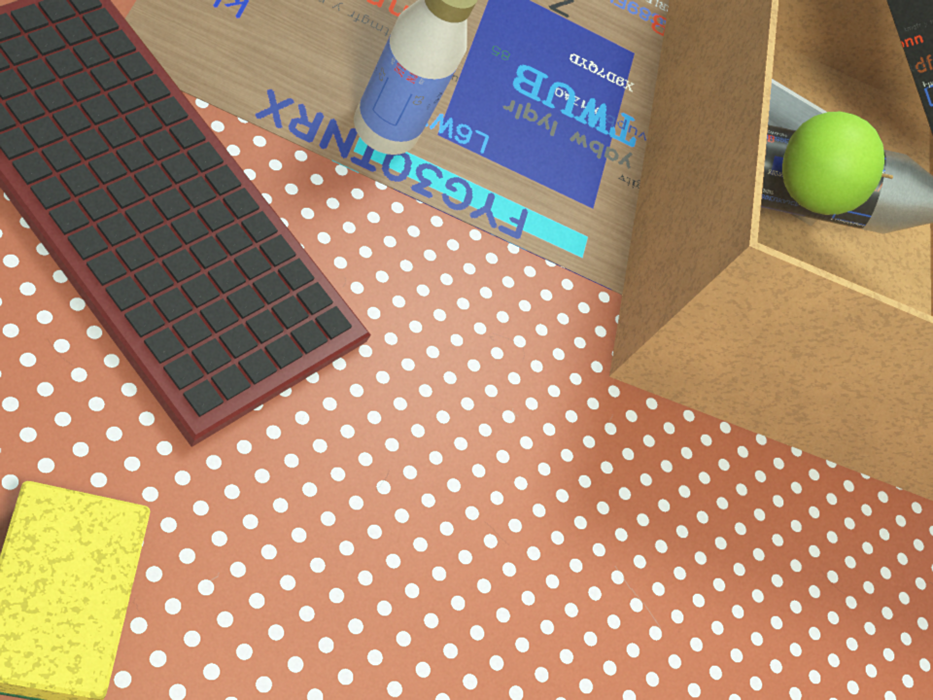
Prompt: What's farther from the viewpoint: the surface at (x=777, y=232) or the bottle seen at (x=412, y=74)? Tell me briefly.
Response: the surface at (x=777, y=232)

Prompt: What's farther from the viewpoint: the surface at (x=213, y=462) or the surface at (x=663, y=190)? Tell me briefly.
Response: the surface at (x=663, y=190)

Prompt: What's farther from the viewpoint: the surface at (x=258, y=269) or the surface at (x=930, y=237)? Tell me briefly.
Response: the surface at (x=930, y=237)

Prompt: depth from camera for the keyboard seen at (x=156, y=220)
In metres, please. Answer in a sentence.
Response: Its depth is about 0.702m.

Prompt: For this image, is the surface at (x=44, y=147) less than 1.5m away from the camera?
Response: Yes.

